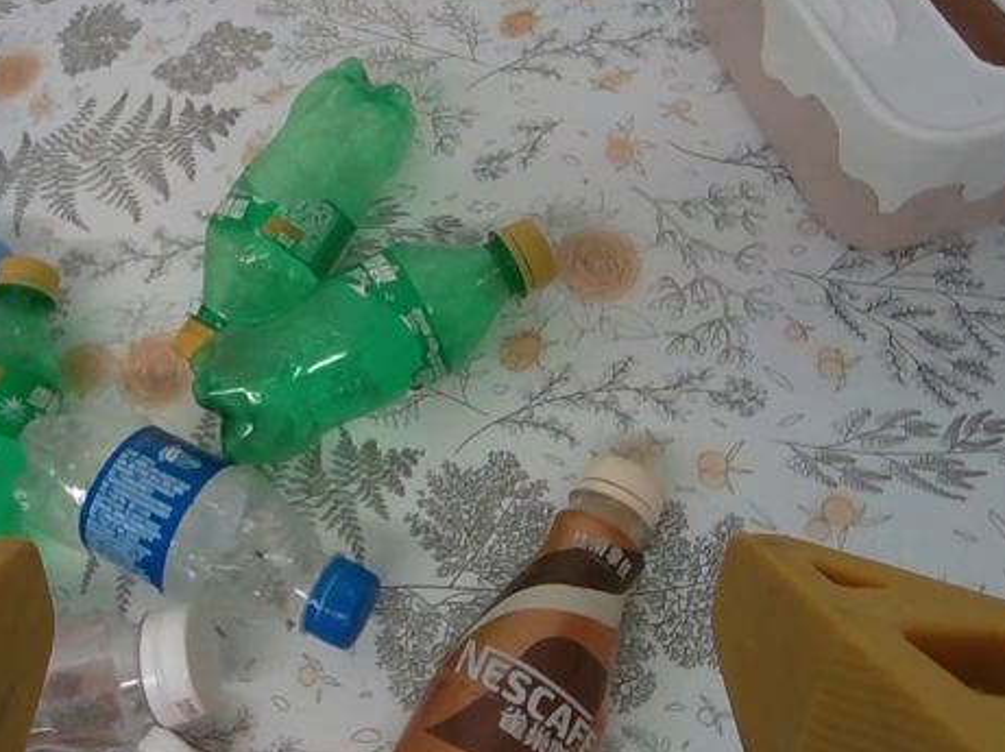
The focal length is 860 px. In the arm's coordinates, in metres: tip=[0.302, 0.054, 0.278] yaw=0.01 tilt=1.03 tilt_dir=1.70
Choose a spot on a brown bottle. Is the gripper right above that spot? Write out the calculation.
Brown bottle: pixel (513, 713)
Going straight down, the gripper lands at: (511, 720)
Error right in the image ≈ 0.000 m
Error up in the image ≈ 0.002 m
Image right, in the arm's axes = (cos(yaw), sin(yaw)) = (cos(0.01), sin(0.01)) = (1.000, 0.010)
Image up, in the arm's axes = (-sin(yaw), cos(yaw)) = (-0.010, 1.000)
Move = error right × image right + error up × image up = 0.000 × (1.000, 0.010) + 0.002 × (-0.010, 1.000) = (0.000, 0.002) m
Goal = tip + move = (0.302, 0.054) + (0.000, 0.002) = (0.302, 0.056) m
Length of the move = √(0.000² + 0.002²) = 0.002 m
Lined up (within 0.02 m)? 0.002 < 0.02, so yes
